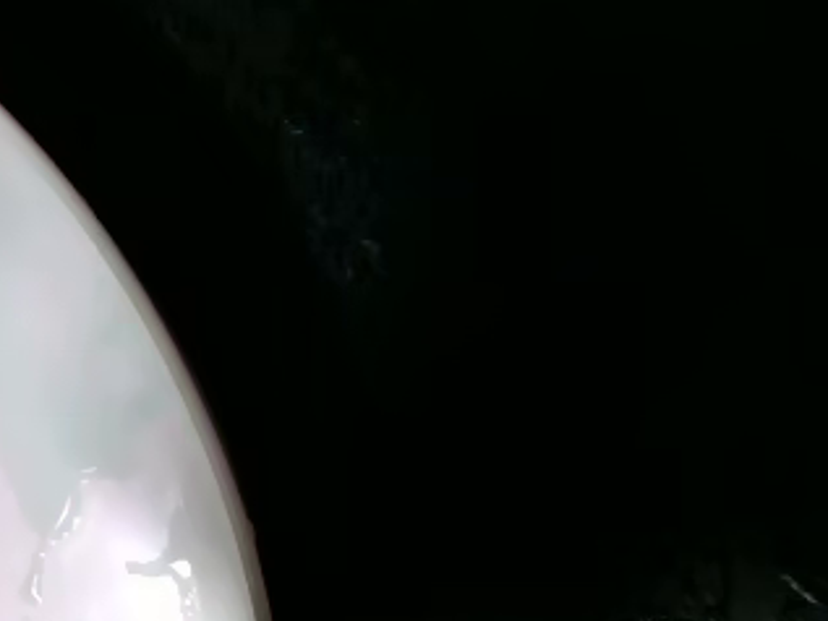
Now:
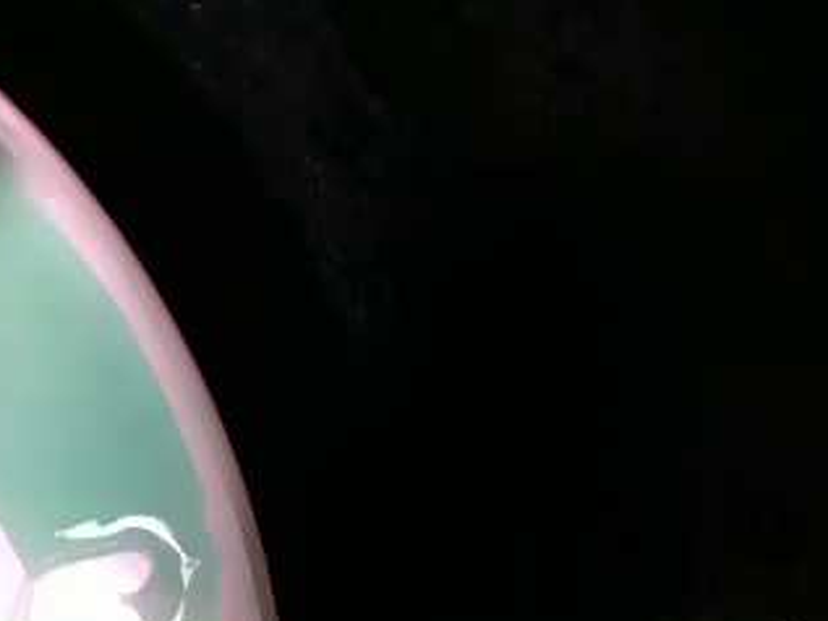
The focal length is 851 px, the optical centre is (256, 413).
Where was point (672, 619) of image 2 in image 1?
[674, 574]
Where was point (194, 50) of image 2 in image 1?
[169, 21]
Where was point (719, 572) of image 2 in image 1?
[720, 526]
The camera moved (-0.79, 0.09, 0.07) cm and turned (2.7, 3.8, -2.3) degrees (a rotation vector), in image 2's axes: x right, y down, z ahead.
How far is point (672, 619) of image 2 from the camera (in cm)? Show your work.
Same point in image 1: (674, 574)
Lens distortion: small
Without the rotation = (674, 574) rotated by (-2.7, -3.8, 2.3) degrees = (603, 626)
Shift in x = 603 - 672 = -69 px
Pixels from centre = 603 - 256 = 347 px
Depth = (focal length × move right - pixels from centre × move ahead) / shift = (851 × (-0.79) - 347 × 0.07) / (-69) = (-672.29 - 24.29) / (-69) = -696.58 / (-69) = 10.1 cm
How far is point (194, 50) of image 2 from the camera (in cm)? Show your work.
Same point in image 1: (169, 21)
Lens distortion: small
Without the rotation = (169, 21) rotated by (-2.7, -3.8, 2.3) degrees = (129, 61)
Shift in x = 129 - 194 = -65 px
Pixels from centre = 129 - 256 = -127 px
Depth = (focal length × move right - pixels from centre × move ahead) / shift = (851 × (-0.79) - (-127) × 0.07) / (-65) = (-672.29 - (-8.89)) / (-65) = -663.4 / (-65) = 10.2 cm
